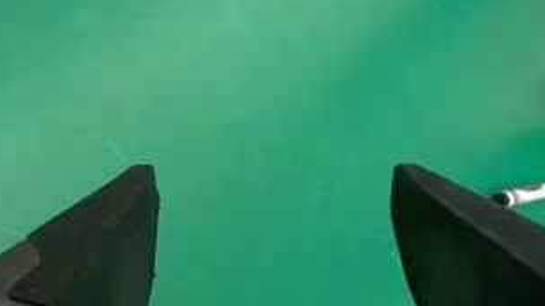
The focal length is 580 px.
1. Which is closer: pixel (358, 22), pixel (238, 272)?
Pixel (238, 272)
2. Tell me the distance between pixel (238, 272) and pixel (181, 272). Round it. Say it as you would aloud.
Two centimetres
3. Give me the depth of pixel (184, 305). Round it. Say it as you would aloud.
Eighteen centimetres
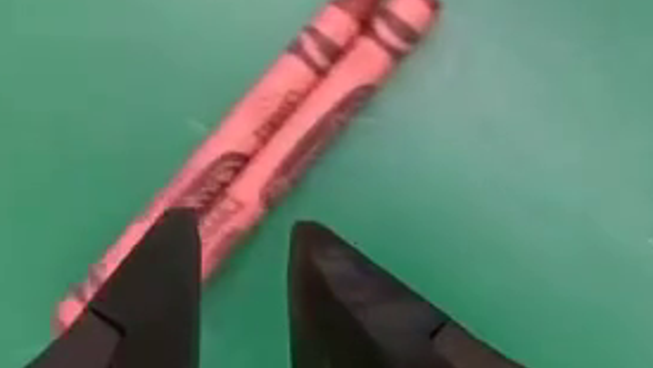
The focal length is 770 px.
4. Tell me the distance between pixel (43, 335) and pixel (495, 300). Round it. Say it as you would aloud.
Nine centimetres
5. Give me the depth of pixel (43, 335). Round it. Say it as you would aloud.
Fifteen centimetres
